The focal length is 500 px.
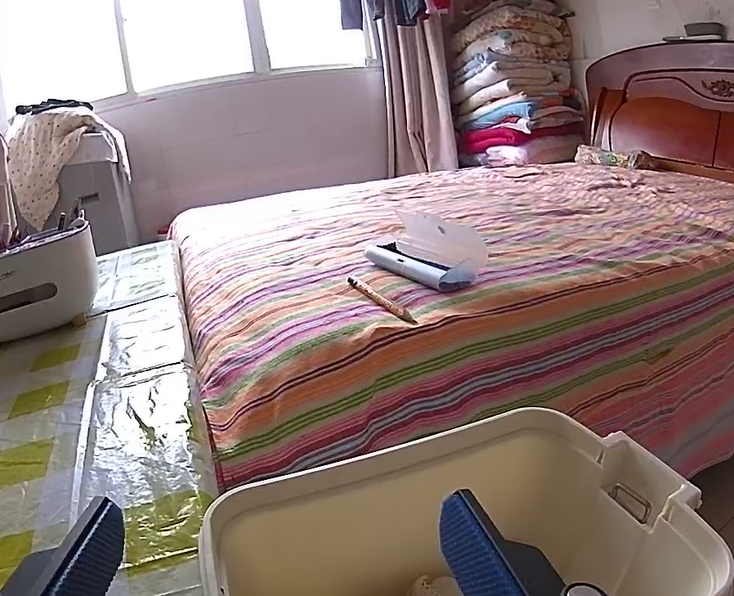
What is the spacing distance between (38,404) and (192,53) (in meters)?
2.76

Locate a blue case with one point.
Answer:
(426, 261)

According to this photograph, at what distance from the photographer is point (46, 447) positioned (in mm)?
296

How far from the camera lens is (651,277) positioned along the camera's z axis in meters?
0.57

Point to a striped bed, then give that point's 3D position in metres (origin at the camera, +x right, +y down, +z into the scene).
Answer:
[528, 302], at (0.164, 0.001, 0.493)

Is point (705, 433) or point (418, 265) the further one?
point (705, 433)

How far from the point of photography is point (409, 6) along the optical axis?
2.39m

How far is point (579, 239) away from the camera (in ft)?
2.26

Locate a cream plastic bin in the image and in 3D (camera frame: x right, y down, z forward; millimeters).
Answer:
[634, 531], at (149, 115, 220)

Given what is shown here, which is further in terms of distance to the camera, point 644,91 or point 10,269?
point 644,91

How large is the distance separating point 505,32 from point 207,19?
166.8 cm

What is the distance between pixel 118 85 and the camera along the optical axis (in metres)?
2.40

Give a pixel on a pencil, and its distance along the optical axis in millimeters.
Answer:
(381, 300), 496 millimeters

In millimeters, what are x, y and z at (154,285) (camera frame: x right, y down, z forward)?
(-316, -24, 710)

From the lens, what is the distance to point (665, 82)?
1893mm

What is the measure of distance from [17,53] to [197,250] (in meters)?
2.33

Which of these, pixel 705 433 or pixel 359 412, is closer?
pixel 359 412

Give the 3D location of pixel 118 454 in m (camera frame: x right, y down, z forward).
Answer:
(-0.159, 0.100, 0.285)

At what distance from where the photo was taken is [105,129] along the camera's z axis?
6.553 ft

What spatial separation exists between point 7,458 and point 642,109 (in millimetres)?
2586

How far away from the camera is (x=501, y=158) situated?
2.62 m
